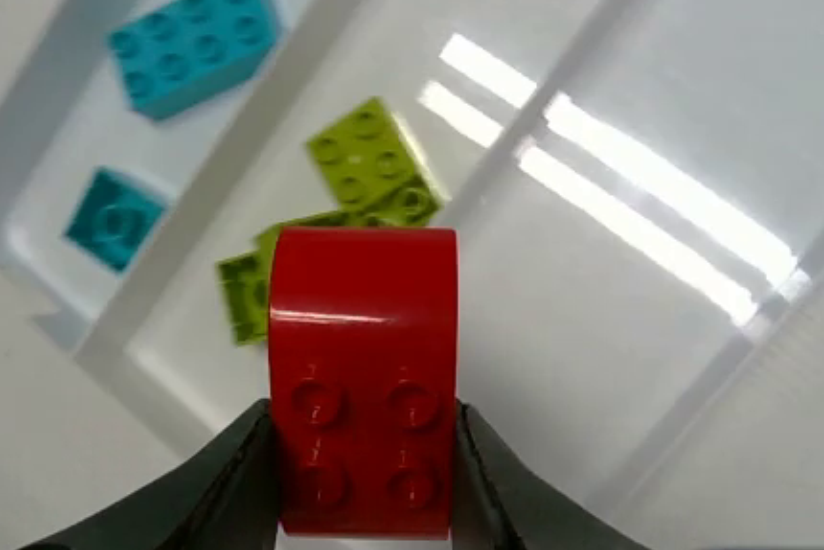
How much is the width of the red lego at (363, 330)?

0.031 m

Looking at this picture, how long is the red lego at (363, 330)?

0.054 m

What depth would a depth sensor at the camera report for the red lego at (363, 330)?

0.124 m

